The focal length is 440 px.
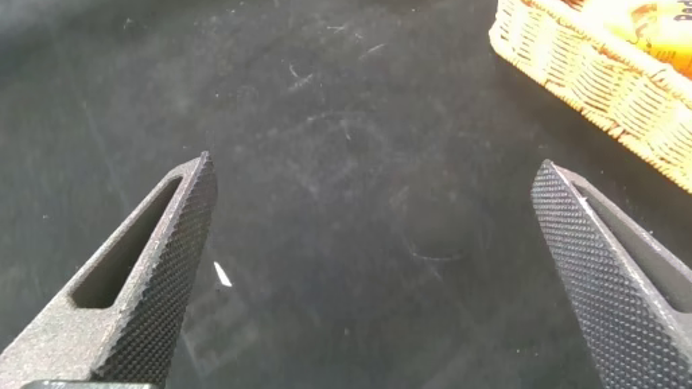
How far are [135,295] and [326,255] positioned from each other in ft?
0.697

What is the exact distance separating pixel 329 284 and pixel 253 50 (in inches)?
9.14

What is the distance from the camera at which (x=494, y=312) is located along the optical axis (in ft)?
0.834

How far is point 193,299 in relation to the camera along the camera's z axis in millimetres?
301

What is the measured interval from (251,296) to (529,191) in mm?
196

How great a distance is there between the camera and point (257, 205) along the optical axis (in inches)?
12.73

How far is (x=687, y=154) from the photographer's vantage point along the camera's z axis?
25.0 cm

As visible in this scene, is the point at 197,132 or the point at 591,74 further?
the point at 197,132

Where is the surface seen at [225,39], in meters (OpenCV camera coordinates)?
(-0.114, -0.146, 0.411)

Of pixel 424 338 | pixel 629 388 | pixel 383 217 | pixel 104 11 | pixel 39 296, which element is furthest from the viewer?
pixel 104 11

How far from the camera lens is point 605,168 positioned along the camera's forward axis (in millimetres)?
278

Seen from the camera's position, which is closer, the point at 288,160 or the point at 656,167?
the point at 656,167

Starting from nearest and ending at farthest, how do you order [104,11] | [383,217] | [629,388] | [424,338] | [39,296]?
[629,388], [424,338], [383,217], [39,296], [104,11]

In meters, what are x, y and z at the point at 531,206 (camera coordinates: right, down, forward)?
(0.118, 0.008, 0.278)

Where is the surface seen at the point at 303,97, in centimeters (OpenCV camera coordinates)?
(-3.5, -8.0, 35.9)

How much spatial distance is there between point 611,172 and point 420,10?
0.204 meters

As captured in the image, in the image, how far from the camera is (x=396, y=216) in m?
0.296

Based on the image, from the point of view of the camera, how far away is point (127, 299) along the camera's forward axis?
0.273 feet

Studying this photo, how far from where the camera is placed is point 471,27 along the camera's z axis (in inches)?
14.01

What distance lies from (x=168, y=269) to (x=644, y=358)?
9.7cm

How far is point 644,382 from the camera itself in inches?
3.13

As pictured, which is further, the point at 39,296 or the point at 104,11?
the point at 104,11

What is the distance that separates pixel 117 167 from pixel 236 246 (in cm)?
14.3
